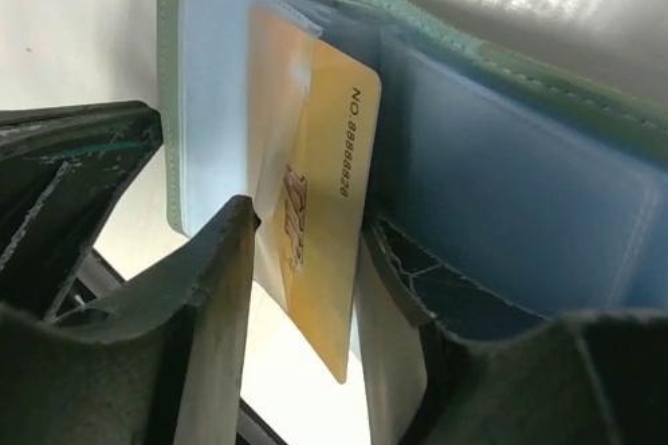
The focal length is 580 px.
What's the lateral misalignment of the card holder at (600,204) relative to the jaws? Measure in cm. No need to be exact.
right: 6
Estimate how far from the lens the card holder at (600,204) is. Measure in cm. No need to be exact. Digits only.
11
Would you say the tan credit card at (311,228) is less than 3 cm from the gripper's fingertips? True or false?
True
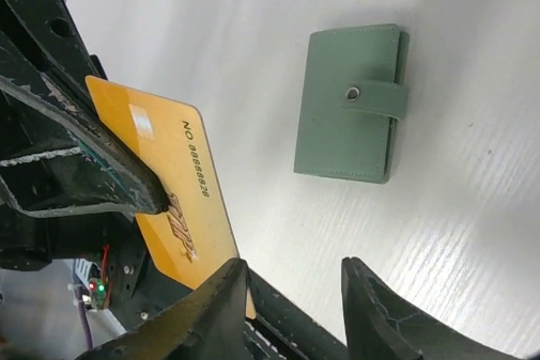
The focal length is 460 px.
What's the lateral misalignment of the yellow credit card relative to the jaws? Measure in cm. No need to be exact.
left: 4
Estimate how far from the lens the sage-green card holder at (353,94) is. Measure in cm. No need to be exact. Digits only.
31
